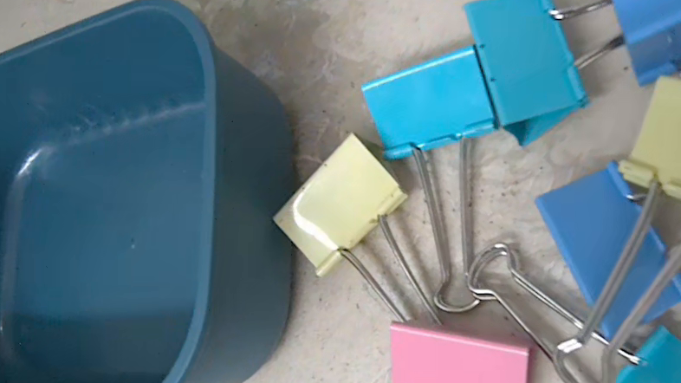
Input: Which way does the yellow clip seen at x=352, y=192 slide in the picture if it's pulled toward the pink clip seen at x=462, y=376, right or left?
[1] left
[2] right
Output: 2
Input: Would a gripper starting at the left edge of the image have less or more risk of hitting the pink clip seen at x=462, y=376 than one at the right edge?
[1] less
[2] more
Output: 1
